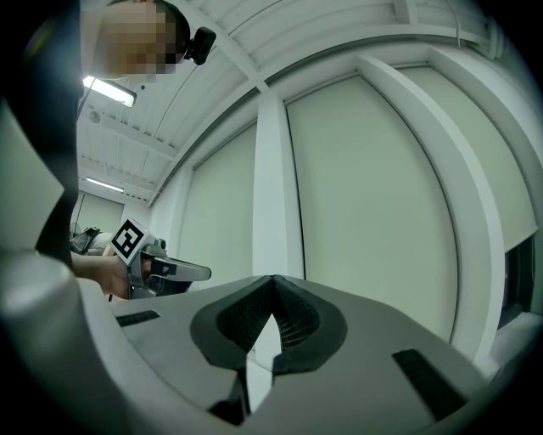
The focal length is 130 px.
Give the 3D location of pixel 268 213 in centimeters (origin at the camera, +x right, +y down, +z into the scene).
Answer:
(-2.0, 0.0, 67.8)

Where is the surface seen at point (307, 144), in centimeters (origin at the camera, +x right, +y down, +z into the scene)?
(25.4, -49.7, 84.3)

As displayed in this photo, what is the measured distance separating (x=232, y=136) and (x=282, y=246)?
5.124 ft

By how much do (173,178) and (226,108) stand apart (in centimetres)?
189.4

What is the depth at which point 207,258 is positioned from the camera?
116.8 centimetres

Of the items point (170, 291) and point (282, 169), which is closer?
point (170, 291)

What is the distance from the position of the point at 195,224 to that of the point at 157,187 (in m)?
2.586

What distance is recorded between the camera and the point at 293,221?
0.672 m

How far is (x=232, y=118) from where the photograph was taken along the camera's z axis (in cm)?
127.9

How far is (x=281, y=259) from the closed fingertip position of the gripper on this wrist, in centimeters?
49.7

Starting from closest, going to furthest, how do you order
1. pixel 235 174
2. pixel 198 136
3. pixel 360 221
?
pixel 360 221 < pixel 235 174 < pixel 198 136

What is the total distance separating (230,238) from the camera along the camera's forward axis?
3.413 feet

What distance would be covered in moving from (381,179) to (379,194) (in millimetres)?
87

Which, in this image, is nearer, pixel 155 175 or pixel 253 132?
pixel 253 132

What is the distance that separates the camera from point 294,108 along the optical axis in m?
1.022

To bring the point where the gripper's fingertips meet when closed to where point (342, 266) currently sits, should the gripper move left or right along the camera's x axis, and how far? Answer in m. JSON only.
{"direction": "right", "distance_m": 0.350}

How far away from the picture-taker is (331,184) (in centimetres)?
68.8

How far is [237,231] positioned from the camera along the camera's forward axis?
101.1 cm

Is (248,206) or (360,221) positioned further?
(248,206)

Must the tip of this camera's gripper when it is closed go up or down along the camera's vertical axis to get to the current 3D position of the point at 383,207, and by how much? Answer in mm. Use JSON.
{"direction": "up", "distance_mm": 82}

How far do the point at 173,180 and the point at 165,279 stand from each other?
2.829 meters

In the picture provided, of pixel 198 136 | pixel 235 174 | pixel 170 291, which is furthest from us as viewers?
pixel 198 136

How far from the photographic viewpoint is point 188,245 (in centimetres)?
146.2

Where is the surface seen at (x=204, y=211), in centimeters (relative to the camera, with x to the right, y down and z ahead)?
(-79.1, -3.1, 139.9)

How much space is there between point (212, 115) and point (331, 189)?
166.9 cm

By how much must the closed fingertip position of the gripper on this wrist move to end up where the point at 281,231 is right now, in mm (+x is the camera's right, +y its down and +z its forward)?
(50, 33, 504)

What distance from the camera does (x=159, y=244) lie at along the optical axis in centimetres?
21.8
